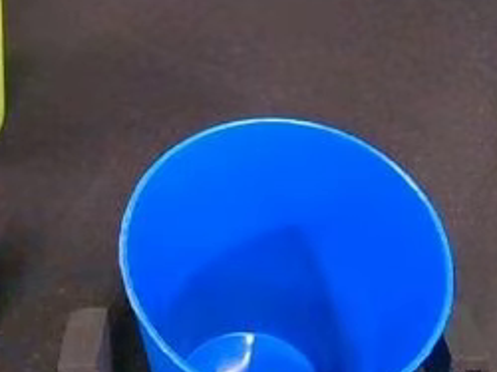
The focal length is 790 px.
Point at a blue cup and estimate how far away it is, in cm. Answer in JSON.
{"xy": [287, 265], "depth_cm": 18.7}
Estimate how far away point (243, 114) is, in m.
0.282
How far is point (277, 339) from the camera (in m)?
0.207
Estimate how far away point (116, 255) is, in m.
0.238
